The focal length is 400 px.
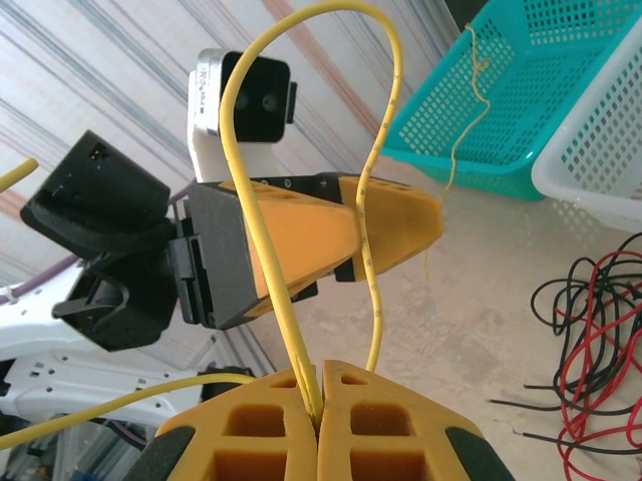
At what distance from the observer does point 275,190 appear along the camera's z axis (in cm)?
15.6

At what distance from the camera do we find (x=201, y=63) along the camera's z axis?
19.1 cm

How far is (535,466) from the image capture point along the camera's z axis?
34.4 centimetres

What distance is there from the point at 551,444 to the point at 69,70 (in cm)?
75.2

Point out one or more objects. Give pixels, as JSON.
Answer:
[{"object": "pale cable", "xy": [453, 150]}]

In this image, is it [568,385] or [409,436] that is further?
[568,385]

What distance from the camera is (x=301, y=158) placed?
787 millimetres

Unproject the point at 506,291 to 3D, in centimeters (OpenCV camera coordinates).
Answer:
(21.7, 6.1, 45.5)

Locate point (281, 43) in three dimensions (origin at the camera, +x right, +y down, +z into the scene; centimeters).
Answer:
(-6.6, -34.7, 70.1)

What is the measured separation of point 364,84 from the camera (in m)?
0.799

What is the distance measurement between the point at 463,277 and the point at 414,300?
72 millimetres

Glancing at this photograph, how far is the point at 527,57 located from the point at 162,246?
68.0 cm

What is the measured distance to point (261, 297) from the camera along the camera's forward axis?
0.136 meters

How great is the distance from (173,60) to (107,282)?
49.4 centimetres

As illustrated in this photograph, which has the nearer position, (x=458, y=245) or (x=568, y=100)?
(x=568, y=100)

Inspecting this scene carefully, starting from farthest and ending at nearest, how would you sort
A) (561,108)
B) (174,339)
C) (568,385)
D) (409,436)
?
1. (174,339)
2. (561,108)
3. (568,385)
4. (409,436)

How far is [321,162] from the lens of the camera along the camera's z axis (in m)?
0.809

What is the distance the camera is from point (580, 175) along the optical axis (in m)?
0.406
